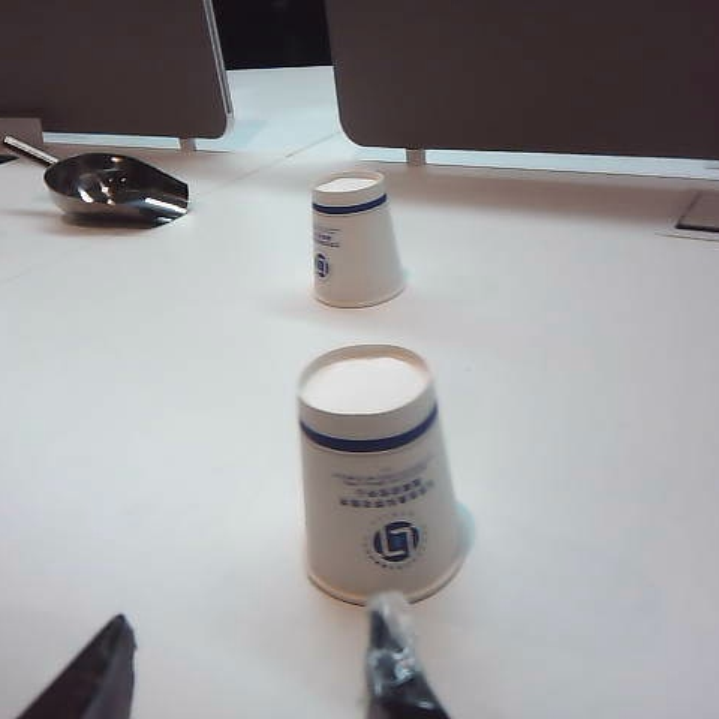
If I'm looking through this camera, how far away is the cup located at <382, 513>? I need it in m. ~0.26 m
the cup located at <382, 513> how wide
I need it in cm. ~6 cm
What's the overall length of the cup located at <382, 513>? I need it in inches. ~4 in
